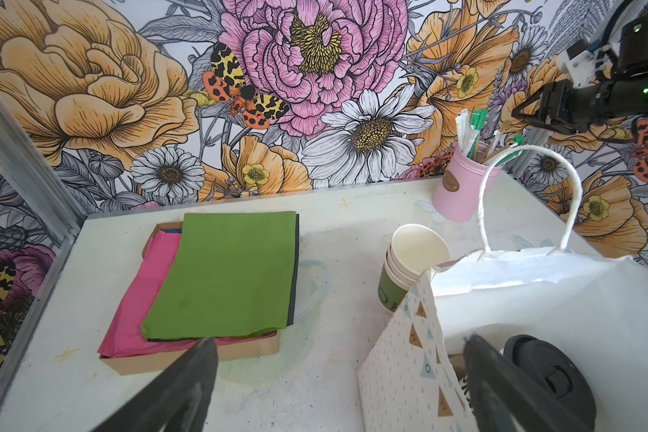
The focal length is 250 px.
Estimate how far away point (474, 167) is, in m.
0.539
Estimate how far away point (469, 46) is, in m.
0.552
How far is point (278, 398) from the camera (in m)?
0.343
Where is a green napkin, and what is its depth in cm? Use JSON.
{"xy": [224, 295], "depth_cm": 37.7}
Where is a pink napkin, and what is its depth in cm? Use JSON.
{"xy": [123, 342], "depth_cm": 32.1}
